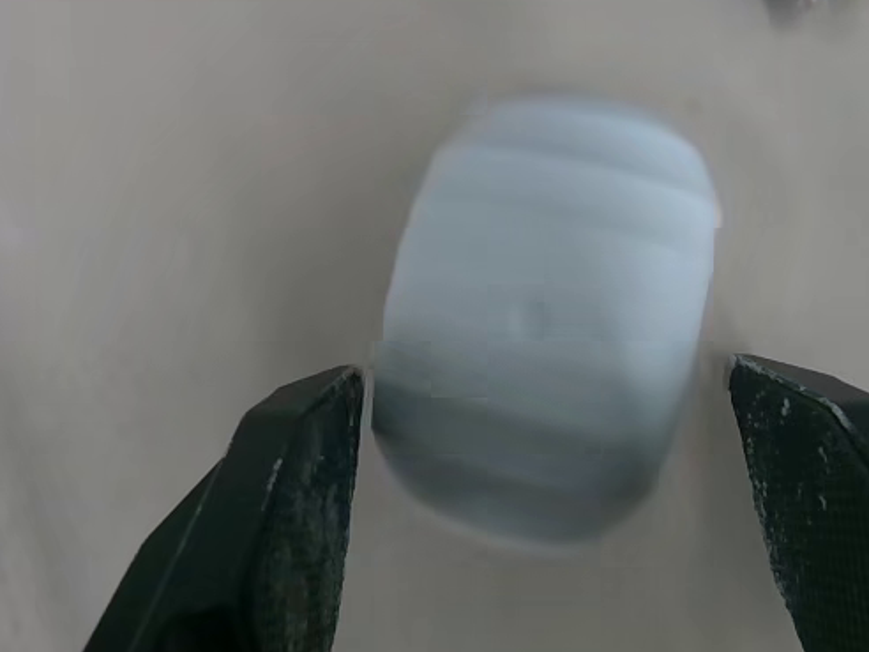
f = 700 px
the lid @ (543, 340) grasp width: 4 centimeters
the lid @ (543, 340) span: 6 centimeters
